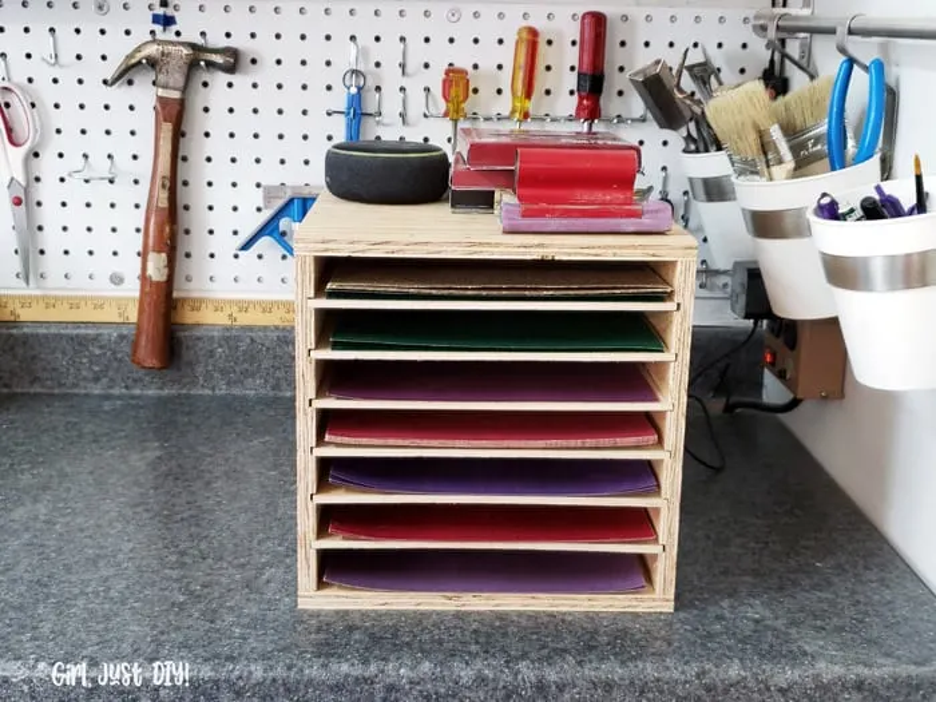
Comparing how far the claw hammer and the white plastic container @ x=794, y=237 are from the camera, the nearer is the white plastic container.
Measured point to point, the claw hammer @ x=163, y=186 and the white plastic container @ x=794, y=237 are two feet apart.
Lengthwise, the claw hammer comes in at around one foot.
